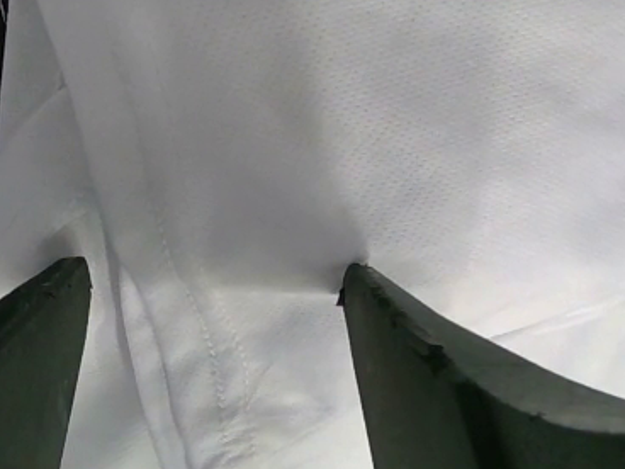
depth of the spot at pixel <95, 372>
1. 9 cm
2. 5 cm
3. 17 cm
3. 17 cm

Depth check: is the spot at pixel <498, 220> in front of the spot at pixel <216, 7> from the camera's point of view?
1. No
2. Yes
1. No

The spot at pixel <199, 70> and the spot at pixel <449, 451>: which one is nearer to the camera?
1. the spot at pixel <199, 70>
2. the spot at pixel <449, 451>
2. the spot at pixel <449, 451>

